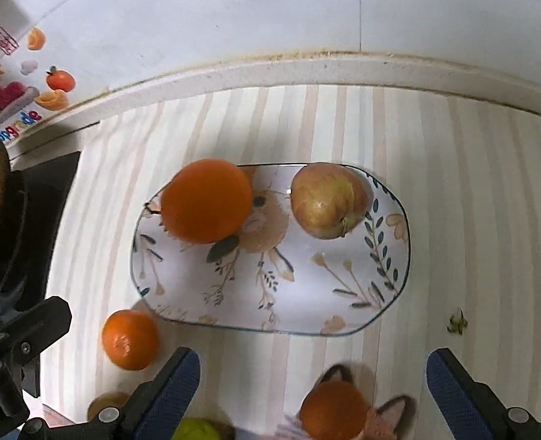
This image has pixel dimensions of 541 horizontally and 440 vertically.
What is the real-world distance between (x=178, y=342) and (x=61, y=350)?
21.2 centimetres

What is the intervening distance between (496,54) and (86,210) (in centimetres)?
57.7

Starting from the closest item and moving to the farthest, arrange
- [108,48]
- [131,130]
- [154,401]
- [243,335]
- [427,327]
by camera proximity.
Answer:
[154,401] < [427,327] < [243,335] < [108,48] < [131,130]

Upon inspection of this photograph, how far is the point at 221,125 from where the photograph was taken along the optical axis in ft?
1.234

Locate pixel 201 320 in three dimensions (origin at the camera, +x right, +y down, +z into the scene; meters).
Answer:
(-0.064, 0.089, 0.263)

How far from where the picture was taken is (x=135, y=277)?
295 mm

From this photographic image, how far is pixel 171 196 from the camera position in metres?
0.257

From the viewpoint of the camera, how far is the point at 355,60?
1.045ft

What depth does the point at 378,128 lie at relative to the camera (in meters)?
0.322

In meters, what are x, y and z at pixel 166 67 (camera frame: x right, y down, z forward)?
(-0.150, -0.217, 0.374)

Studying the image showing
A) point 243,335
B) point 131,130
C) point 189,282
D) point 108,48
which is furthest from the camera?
point 131,130

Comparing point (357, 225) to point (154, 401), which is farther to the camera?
point (357, 225)

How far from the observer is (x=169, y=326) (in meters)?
0.296

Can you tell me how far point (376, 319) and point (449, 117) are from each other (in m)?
0.256

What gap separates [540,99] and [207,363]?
0.524 m

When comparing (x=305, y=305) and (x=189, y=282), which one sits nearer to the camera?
(x=305, y=305)

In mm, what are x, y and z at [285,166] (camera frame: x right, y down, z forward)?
(14, -53, 299)

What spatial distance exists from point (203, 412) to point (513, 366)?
0.315 metres

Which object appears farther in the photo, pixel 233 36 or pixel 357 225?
pixel 233 36

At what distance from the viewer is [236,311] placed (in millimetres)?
271

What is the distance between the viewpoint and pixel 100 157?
0.423m

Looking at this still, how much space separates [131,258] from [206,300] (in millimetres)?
99

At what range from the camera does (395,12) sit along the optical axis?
25.0cm
